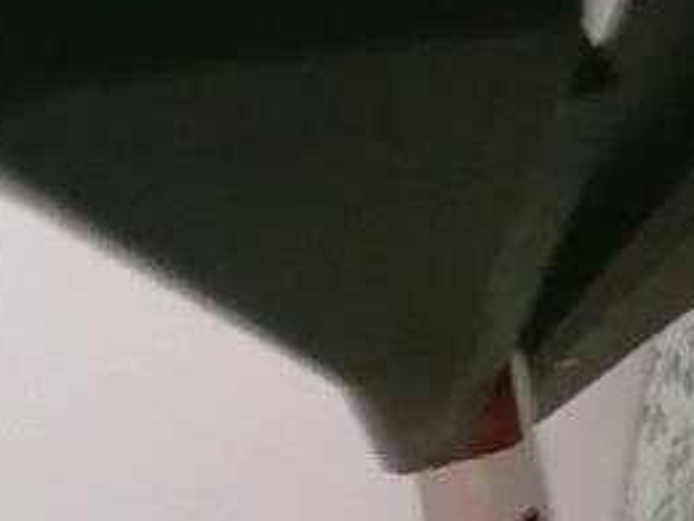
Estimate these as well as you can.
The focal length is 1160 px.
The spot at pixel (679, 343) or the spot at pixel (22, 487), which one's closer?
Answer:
The spot at pixel (22, 487)
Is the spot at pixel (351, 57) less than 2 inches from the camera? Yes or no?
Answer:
Yes
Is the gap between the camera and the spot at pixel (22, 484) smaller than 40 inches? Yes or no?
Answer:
Yes
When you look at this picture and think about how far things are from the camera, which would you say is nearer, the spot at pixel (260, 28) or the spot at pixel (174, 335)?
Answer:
The spot at pixel (260, 28)
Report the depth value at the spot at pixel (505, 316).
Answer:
2.5 inches
